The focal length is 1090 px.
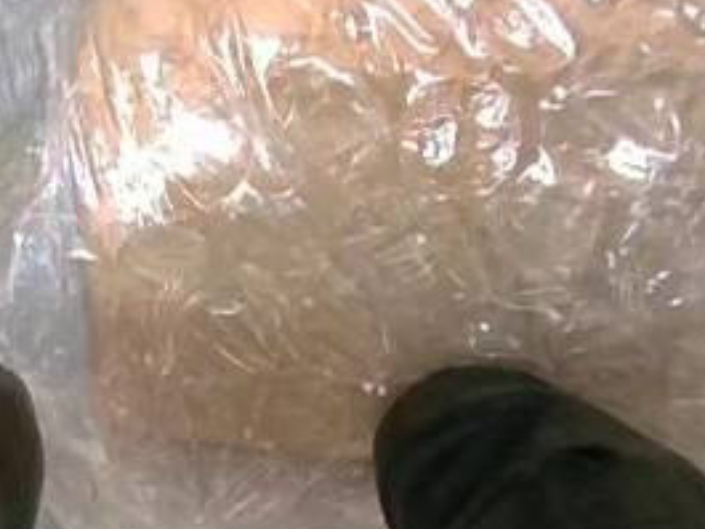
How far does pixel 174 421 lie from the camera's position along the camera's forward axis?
106mm

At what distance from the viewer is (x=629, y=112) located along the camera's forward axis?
0.09 meters

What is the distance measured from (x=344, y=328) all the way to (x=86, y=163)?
28mm

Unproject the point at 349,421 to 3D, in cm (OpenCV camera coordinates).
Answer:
(0.0, 1.5, 10.4)

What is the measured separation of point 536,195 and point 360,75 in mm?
18

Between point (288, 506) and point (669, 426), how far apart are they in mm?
37

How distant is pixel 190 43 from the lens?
8.9cm

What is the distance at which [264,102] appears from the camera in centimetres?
8.9

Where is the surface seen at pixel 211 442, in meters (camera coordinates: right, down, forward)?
(-0.014, 0.018, 0.107)

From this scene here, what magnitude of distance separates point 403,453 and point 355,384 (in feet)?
0.04

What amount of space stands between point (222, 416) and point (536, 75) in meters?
0.04

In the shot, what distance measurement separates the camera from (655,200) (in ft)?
0.30

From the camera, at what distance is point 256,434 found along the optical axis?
106 mm

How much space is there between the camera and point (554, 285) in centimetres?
9.6

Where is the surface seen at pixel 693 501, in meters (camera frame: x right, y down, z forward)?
(0.022, 0.015, 0.072)

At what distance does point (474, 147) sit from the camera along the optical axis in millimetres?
91

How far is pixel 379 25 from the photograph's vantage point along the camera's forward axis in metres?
0.09
